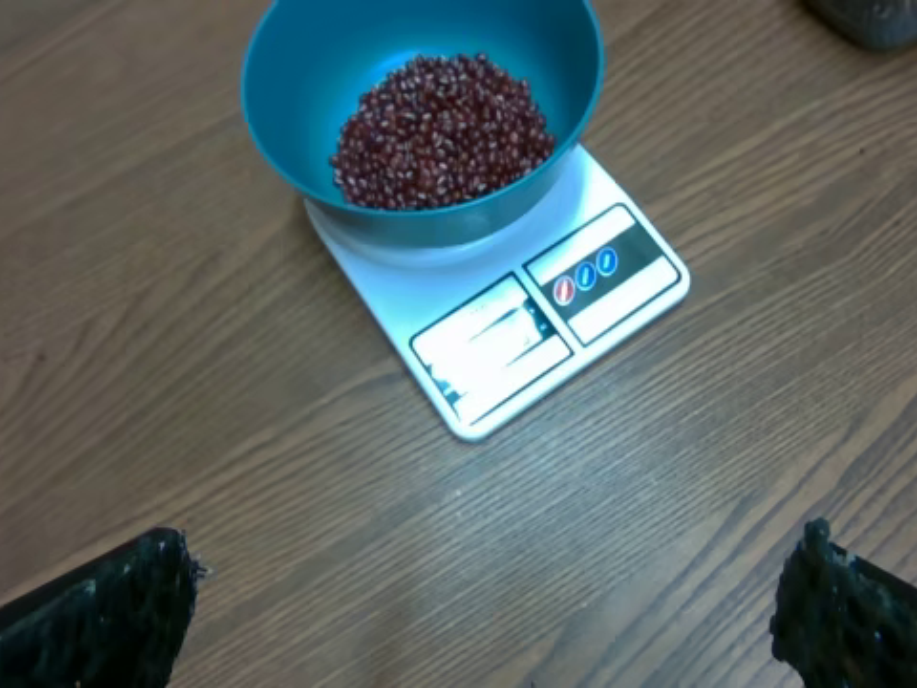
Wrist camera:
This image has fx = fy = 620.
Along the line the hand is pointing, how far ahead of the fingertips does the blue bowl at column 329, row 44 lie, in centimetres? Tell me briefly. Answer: Something like 29.5 cm.
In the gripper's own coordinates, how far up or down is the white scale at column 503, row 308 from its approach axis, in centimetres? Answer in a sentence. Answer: In gripper coordinates, the vertical correction needed to align with the white scale at column 503, row 308 is 5.4 cm down.
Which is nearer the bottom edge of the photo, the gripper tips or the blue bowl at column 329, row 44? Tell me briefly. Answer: The gripper tips are closer to the bottom edge than the blue bowl at column 329, row 44.
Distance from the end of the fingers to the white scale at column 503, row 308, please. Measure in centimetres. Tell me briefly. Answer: Around 23.7 cm, I'd say.
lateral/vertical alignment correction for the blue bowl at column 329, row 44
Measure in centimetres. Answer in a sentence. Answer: It needs 8.8 cm to the left and 7.1 cm up.
